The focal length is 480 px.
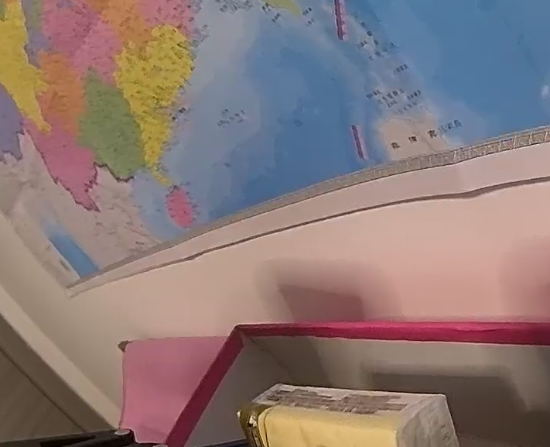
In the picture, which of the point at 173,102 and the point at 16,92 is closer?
the point at 173,102

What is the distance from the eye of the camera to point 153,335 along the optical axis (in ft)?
1.871

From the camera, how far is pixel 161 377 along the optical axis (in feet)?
1.598

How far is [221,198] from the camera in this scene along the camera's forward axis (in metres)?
0.284

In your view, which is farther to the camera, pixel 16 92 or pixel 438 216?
pixel 16 92

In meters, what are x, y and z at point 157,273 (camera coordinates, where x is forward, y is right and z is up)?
(0.425, -0.107, -0.040)

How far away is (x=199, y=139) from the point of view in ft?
0.852

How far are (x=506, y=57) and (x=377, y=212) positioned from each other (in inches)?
3.93

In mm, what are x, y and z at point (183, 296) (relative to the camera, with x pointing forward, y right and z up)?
(424, -83, -62)

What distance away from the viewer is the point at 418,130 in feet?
0.572

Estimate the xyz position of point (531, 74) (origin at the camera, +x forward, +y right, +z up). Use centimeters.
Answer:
(13.3, 7.7, 5.2)

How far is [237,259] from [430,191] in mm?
165

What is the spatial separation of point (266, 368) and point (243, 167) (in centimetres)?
11.4

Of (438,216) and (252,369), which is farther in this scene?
(252,369)

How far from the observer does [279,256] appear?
29.0 cm

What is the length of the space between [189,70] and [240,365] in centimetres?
15.9

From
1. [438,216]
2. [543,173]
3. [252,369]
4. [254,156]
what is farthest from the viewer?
[252,369]

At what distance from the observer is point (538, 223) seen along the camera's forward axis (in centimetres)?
16.5

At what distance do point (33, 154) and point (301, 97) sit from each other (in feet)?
1.125

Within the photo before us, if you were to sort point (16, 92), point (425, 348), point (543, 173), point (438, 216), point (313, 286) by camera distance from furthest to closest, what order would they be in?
1. point (16, 92)
2. point (313, 286)
3. point (438, 216)
4. point (425, 348)
5. point (543, 173)

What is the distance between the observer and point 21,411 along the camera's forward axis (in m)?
1.205

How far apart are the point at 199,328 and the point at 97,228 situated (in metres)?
0.141

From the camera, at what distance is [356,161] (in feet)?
0.667
